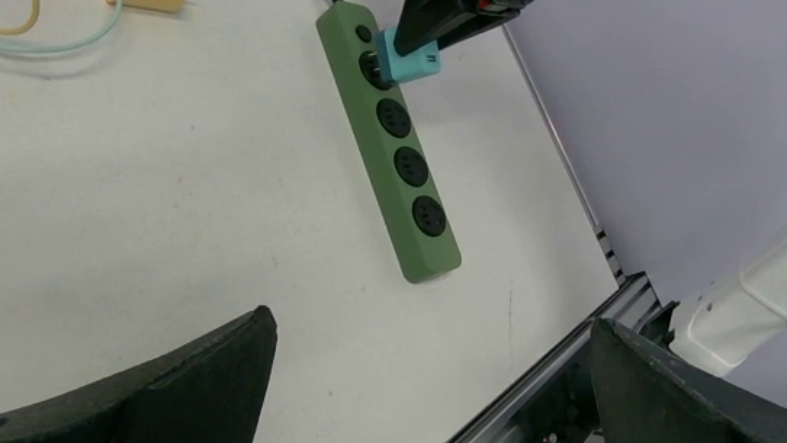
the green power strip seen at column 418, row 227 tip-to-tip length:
24.8cm.
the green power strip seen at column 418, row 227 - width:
5.1cm.
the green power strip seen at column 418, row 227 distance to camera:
46.5cm.
